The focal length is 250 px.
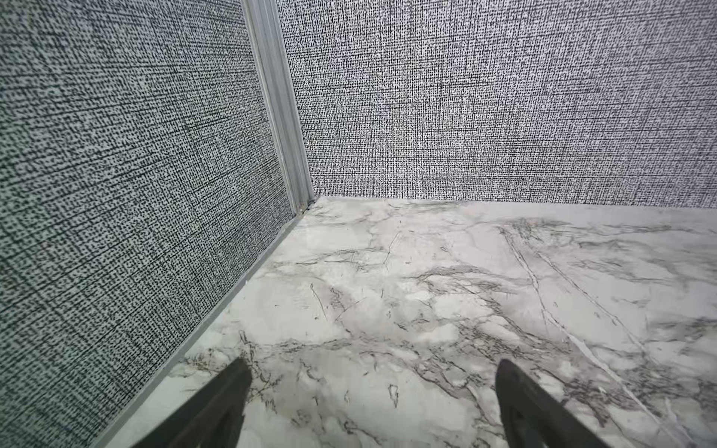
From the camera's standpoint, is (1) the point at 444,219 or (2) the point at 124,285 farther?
(1) the point at 444,219

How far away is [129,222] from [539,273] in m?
0.45

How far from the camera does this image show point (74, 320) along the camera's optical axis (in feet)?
0.72

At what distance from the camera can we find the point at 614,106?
0.39 m

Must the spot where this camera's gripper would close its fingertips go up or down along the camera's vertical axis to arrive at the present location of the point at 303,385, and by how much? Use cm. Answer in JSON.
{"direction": "down", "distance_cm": 7.3}

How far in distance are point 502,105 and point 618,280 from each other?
0.29m

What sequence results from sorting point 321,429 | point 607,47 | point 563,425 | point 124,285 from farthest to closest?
point 607,47, point 124,285, point 321,429, point 563,425

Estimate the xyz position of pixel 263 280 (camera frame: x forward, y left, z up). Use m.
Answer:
(0.315, 0.125, -0.064)

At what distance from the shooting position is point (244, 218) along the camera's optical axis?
41.5 cm

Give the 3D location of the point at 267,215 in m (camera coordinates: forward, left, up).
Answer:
(0.469, 0.180, 0.018)

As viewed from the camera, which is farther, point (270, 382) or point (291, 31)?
point (291, 31)

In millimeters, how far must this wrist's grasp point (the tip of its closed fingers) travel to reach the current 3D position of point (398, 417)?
123

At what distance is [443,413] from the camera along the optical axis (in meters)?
0.18

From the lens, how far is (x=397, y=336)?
0.23 meters

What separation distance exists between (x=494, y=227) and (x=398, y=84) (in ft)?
0.89

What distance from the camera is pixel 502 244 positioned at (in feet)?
1.11

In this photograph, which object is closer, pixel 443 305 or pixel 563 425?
pixel 563 425

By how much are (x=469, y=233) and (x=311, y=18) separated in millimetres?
414

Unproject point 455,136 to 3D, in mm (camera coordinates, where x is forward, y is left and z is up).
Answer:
(444, -163, 148)

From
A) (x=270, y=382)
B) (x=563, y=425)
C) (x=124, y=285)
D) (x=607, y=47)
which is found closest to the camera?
(x=563, y=425)

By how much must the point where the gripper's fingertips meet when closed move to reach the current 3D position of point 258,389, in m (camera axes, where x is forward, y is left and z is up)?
(0.113, 0.087, -0.077)

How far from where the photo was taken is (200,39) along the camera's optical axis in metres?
0.33

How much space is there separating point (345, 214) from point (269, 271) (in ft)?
0.53

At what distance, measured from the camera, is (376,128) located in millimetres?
464

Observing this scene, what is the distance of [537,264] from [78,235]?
470 millimetres

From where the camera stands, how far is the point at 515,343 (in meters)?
0.22

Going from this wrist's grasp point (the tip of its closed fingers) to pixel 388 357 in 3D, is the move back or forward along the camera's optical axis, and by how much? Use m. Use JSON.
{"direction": "forward", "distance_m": 0.125}
